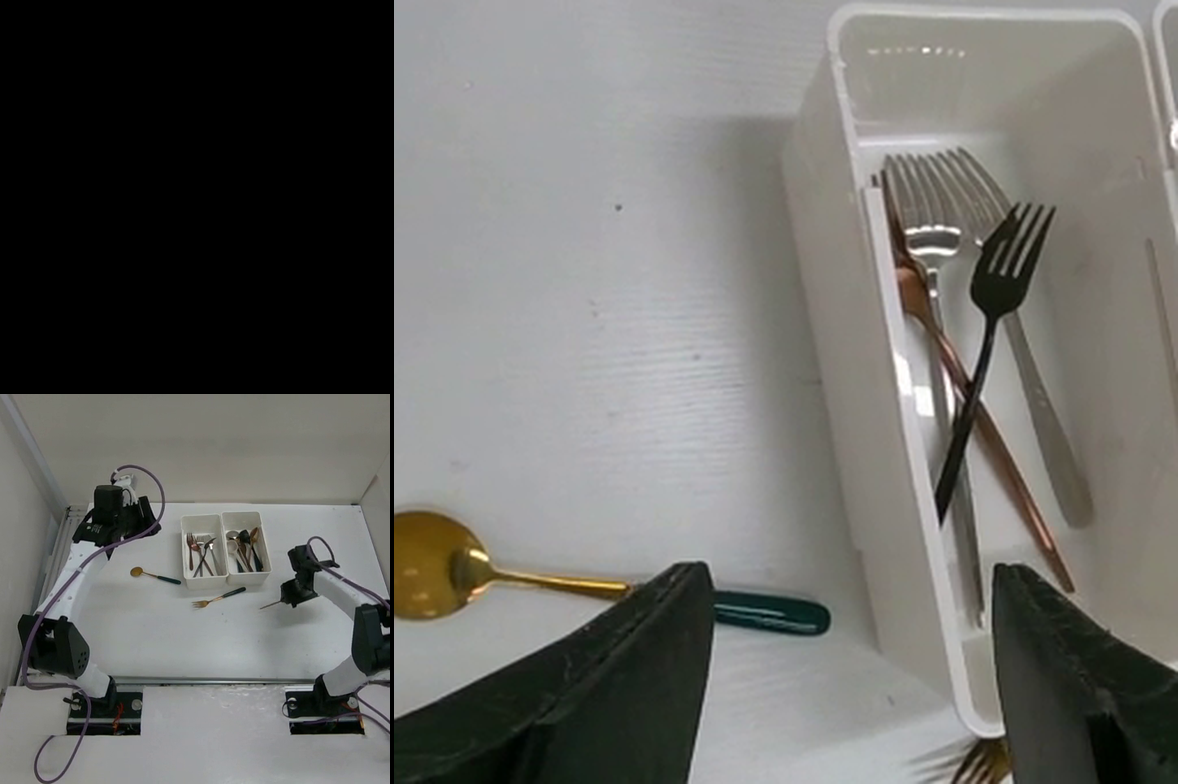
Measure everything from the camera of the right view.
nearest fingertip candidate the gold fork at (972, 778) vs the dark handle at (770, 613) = the dark handle
